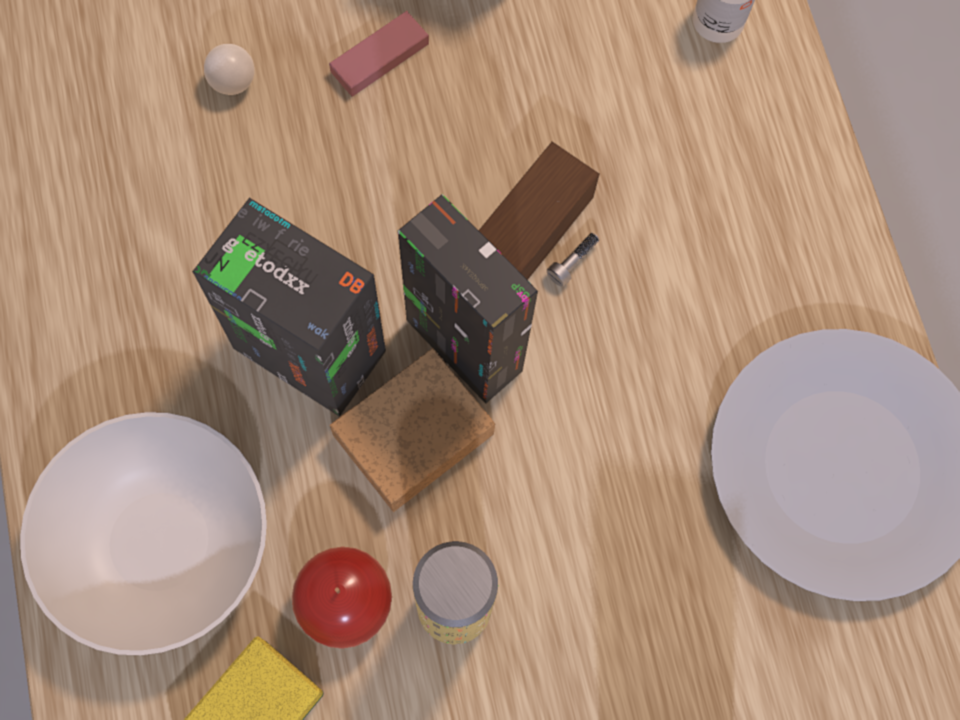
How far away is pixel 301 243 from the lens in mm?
808

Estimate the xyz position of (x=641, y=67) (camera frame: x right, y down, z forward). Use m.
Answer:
(0.133, -0.241, 1.036)

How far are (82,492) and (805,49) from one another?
0.67 metres

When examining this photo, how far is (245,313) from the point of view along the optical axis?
0.82m

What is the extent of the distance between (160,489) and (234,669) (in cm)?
14.9

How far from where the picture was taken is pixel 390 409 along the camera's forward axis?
90.9 centimetres

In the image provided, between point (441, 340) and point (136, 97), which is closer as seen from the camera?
point (441, 340)

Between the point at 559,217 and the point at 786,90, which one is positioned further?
the point at 786,90

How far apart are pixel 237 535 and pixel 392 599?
0.393 ft

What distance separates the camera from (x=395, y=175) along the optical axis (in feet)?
3.29

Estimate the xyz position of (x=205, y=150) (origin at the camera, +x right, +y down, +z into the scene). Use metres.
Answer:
(-0.219, -0.168, 1.004)

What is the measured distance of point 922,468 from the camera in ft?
3.07

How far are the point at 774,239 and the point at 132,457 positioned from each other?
1.701ft

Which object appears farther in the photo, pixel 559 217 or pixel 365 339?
pixel 559 217

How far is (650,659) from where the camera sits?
0.89 m

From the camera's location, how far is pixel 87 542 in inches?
35.43

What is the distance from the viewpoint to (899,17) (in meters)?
1.97

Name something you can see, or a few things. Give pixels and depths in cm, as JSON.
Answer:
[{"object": "box", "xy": [465, 298], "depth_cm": 78.5}]
